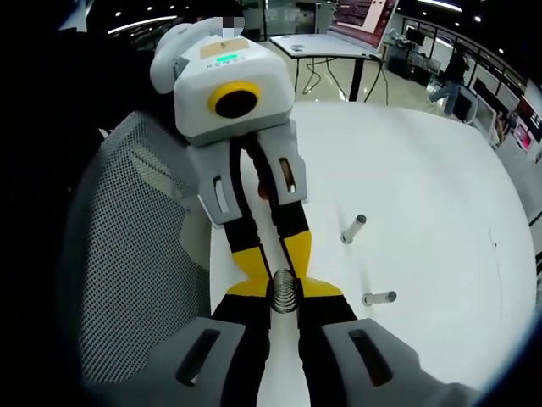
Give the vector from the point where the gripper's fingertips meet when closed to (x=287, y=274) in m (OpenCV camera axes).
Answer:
(0.003, -0.008, 0.000)

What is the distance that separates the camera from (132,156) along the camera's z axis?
155 millimetres

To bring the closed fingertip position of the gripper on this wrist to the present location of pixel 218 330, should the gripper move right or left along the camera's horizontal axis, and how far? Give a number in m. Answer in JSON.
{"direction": "left", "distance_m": 0.025}

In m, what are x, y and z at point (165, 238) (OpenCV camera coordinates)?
(-0.139, 0.045, 0.188)

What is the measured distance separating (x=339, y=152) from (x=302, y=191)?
0.725 ft

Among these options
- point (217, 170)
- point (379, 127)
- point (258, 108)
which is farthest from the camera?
point (379, 127)

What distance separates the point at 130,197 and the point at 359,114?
0.495 metres

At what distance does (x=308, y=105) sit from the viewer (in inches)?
16.15

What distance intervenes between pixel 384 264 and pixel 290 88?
225 millimetres

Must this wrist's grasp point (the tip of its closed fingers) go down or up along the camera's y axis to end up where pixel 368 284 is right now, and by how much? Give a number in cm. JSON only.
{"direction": "down", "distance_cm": 4.0}

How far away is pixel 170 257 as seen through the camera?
0.188 m

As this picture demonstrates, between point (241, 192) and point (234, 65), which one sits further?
point (241, 192)

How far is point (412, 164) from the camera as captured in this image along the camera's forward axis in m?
0.290

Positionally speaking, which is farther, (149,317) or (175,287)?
(175,287)

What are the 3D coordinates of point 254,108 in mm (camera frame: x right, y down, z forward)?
(-12, -50, 87)

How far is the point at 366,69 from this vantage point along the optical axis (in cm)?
253.6

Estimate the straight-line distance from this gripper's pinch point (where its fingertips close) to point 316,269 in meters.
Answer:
0.091

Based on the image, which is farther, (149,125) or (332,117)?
(332,117)

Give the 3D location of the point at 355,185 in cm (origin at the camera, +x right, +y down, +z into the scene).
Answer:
(12.4, -2.7, 26.7)

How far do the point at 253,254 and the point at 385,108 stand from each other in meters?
0.552

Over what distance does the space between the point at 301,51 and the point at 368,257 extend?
43.9cm

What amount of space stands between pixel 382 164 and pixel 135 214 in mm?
391

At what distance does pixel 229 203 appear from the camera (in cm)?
12.3

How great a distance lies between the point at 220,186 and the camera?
0.126m

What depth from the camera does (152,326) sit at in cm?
12.2

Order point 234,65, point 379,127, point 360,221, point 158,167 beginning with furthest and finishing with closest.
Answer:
point 379,127, point 158,167, point 360,221, point 234,65

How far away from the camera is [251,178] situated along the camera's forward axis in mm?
288
